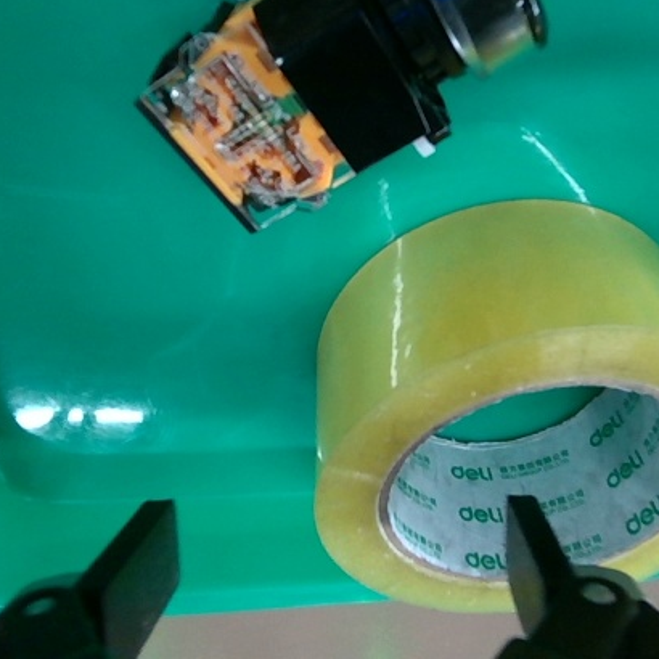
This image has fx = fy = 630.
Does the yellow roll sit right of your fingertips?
Yes.
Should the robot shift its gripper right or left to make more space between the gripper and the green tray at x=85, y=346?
Right.
